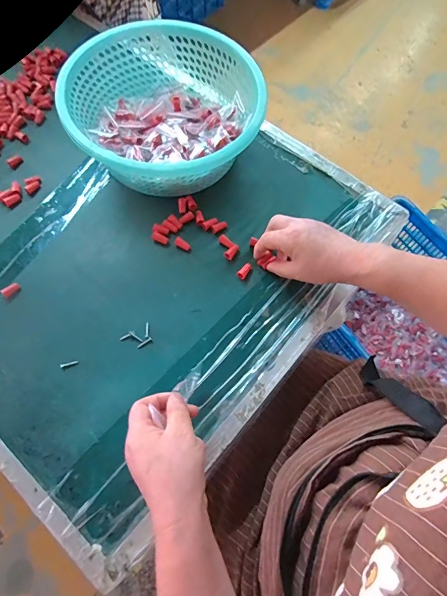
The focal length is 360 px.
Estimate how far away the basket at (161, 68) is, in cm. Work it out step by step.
Endpoints: (55, 108), (267, 108)
Real size ≈ 30.6 cm
Size in the image = 267 - 55 = 212 px
Distance = focal length × real size / size in the image = 360 × 30.6 / 212 = 52.0 cm
